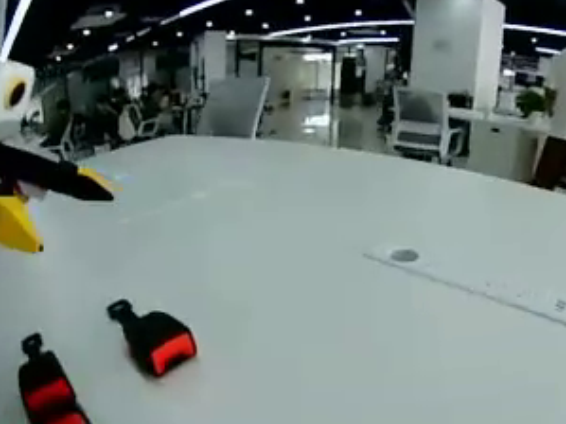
At what distance from the camera does the point at (336, 226) appear? No need to be exact. Answer in a sentence. -> The point at (336, 226) has a depth from the camera of 63cm.
At what distance from the camera does the point at (165, 209) appear? No need to be exact. Answer in a sentence. -> The point at (165, 209) has a depth from the camera of 79cm.
At what distance from the camera does the point at (394, 339) appear? No need to be exact. Answer in a sentence. -> The point at (394, 339) has a depth from the camera of 34cm.
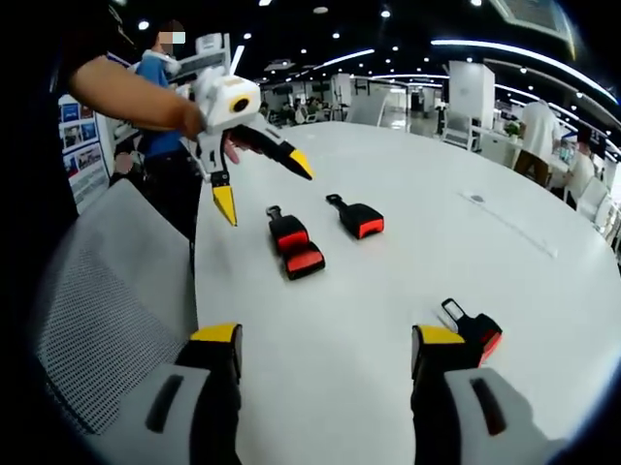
At what distance from the camera does the point at (445, 90) appear? No need to be exact. Answer in a sentence. -> The point at (445, 90) has a depth from the camera of 372cm.
At what distance from the camera does the point at (390, 316) appear? No need to be exact. Answer in a sentence. -> The point at (390, 316) has a depth from the camera of 20cm.
At what distance from the camera does the point at (491, 244) appear? No need to be exact. Answer in a sentence. -> The point at (491, 244) has a depth from the camera of 27cm.
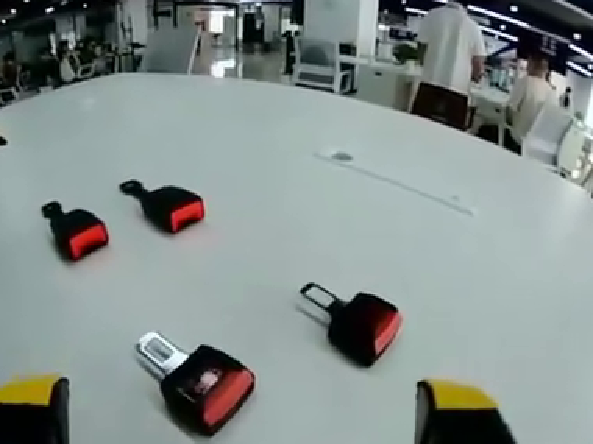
At what distance from the camera does the point at (2, 223) appear? No need to be exact. Answer in a sentence. -> The point at (2, 223) has a depth from the camera of 32cm.
At what distance from the camera does the point at (443, 114) appear? No need to be exact. Answer in a sentence. -> The point at (443, 114) has a depth from the camera of 249cm.
At what distance from the camera does the point at (482, 315) appear? No need to be exact. Answer in a sentence. -> The point at (482, 315) has a depth from the camera of 29cm.
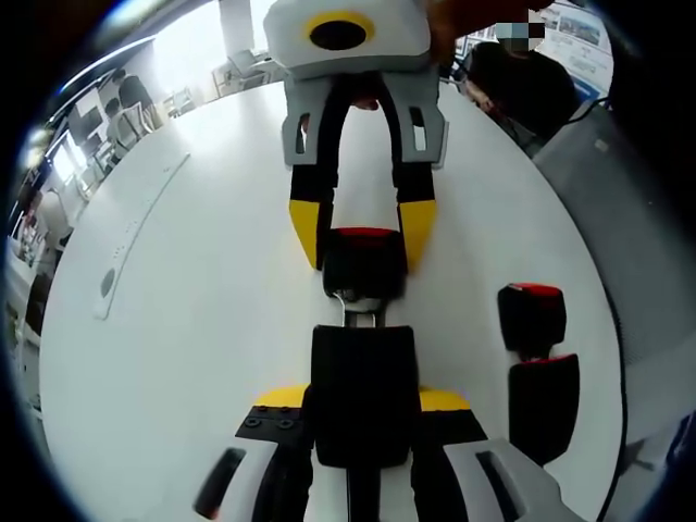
At what distance from the camera does the point at (331, 94) appear? No need to be exact. Answer in a sentence. -> The point at (331, 94) has a depth from the camera of 11cm.
At what distance from the camera does the point at (203, 128) appear? No need to be exact. Answer in a sentence. -> The point at (203, 128) has a depth from the camera of 32cm.
At what distance from the camera does the point at (369, 237) appear? No need to be exact. Answer in a sentence. -> The point at (369, 237) has a depth from the camera of 14cm.
